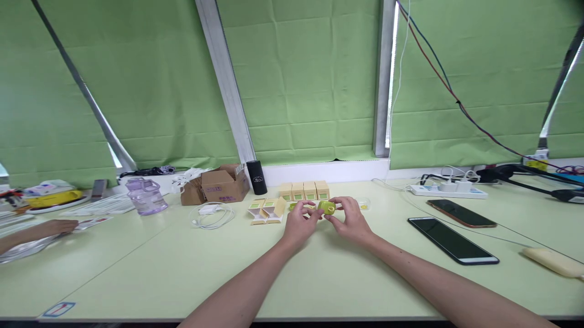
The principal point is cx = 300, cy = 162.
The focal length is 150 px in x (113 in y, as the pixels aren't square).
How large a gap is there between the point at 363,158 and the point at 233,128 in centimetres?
79.2

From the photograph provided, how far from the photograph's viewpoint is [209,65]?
0.719 metres

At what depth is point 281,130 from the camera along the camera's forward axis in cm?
80.9

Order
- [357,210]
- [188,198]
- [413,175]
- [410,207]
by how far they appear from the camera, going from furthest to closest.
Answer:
[413,175]
[188,198]
[410,207]
[357,210]

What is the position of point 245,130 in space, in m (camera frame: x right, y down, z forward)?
(-0.301, -0.229, 0.798)

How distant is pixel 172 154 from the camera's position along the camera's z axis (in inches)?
36.28

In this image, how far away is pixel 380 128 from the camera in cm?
78.7

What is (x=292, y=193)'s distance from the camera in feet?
2.070

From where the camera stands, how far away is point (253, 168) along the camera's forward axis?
0.690 metres

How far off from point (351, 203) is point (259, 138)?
67.4 centimetres

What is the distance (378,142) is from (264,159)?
0.677 meters

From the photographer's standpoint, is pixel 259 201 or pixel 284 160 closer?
pixel 259 201

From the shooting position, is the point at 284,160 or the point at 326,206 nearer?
the point at 326,206

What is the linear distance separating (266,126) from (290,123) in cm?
13.4

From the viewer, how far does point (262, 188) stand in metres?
0.752

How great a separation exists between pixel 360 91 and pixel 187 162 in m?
1.157

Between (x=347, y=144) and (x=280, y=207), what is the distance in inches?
23.49

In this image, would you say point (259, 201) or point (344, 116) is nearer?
point (259, 201)

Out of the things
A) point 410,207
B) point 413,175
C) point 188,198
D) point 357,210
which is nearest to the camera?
point 357,210

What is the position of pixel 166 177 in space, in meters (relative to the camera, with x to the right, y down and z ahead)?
(-0.761, 0.115, 0.828)

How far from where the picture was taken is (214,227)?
491mm

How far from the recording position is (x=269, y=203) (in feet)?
1.849

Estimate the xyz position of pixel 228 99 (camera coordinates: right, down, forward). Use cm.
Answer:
(-36.5, -42.5, 74.0)
